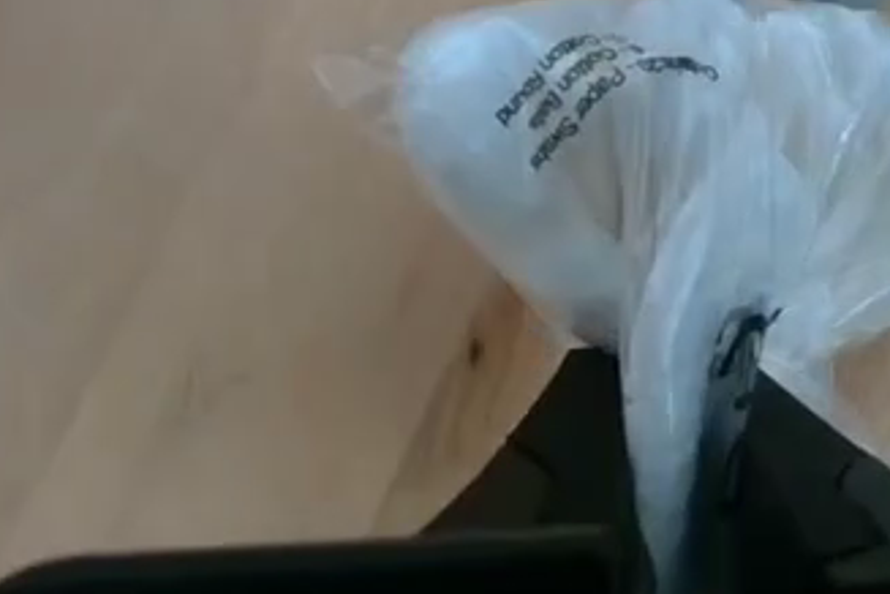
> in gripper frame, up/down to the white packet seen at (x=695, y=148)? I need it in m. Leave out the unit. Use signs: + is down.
-0.03
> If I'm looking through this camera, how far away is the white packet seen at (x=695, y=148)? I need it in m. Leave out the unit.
0.09
